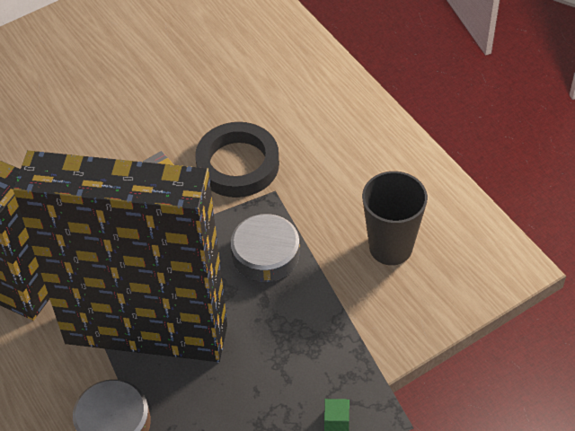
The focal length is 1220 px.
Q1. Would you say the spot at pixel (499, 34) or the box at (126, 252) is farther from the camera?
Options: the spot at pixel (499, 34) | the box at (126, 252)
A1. the spot at pixel (499, 34)

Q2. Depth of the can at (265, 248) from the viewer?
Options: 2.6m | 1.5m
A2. 1.5m

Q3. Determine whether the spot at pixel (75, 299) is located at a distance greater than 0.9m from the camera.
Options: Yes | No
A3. Yes

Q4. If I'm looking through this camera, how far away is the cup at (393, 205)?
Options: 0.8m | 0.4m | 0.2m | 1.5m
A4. 1.5m

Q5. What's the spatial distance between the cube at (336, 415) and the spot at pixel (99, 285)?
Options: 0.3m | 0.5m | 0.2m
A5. 0.3m

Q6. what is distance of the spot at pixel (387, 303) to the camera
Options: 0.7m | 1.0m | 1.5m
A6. 1.5m

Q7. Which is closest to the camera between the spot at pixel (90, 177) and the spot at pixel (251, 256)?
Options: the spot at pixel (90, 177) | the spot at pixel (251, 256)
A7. the spot at pixel (90, 177)

